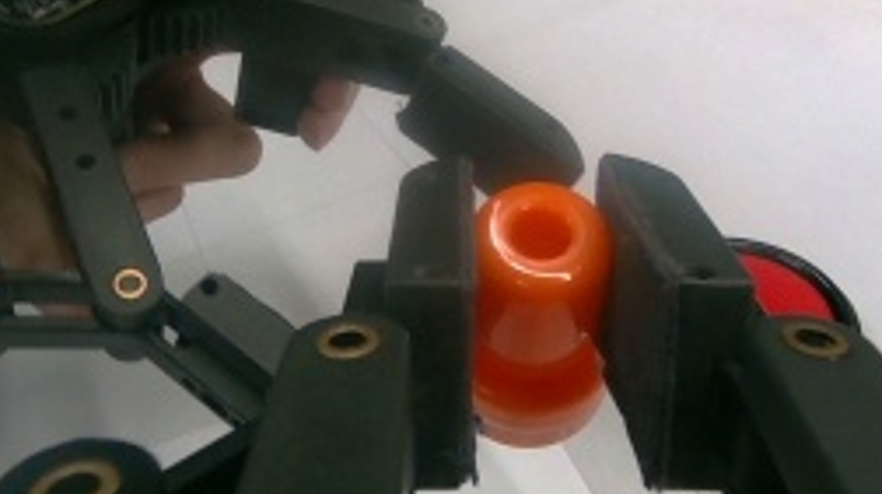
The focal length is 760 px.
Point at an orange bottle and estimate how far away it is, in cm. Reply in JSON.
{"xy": [544, 239], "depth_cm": 9.6}
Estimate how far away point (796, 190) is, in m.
0.288
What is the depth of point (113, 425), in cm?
23.3
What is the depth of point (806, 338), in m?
0.071
